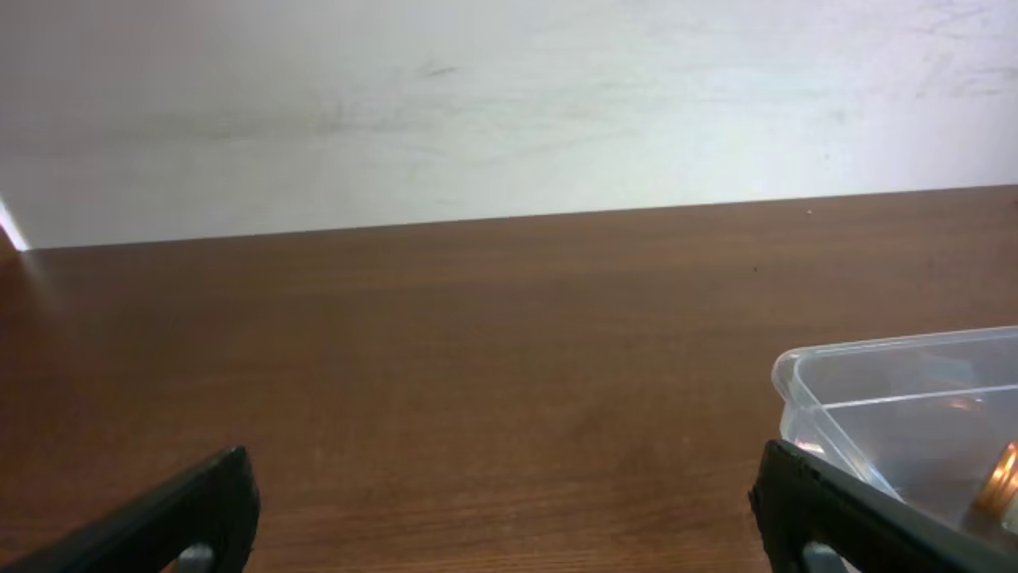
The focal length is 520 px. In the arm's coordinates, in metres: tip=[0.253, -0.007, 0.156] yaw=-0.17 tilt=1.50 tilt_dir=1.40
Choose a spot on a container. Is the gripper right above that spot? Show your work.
Container: pixel (899, 403)
Going straight down, the gripper lands: below the image
Gap right in the image ≈ 0.191 m
Gap up in the image ≈ 0.129 m
Image right, in the arm's axes = (cos(yaw), sin(yaw)) = (cos(-0.17), sin(-0.17)) = (0.986, -0.169)
Image up, in the arm's axes = (-sin(yaw), cos(yaw)) = (0.169, 0.986)
Move = gap right * image right + gap up * image up = 0.191 * (0.986, -0.169) + 0.129 * (0.169, 0.986) = (0.210, 0.095) m
Target = tip + move = (0.253, -0.007) + (0.210, 0.095) = (0.463, 0.088) m
Length of the move = sqrt(0.210^2 + 0.095^2) = 0.230 m
Lined up (within 0.02 m)? 0.230 >= 0.02, so no
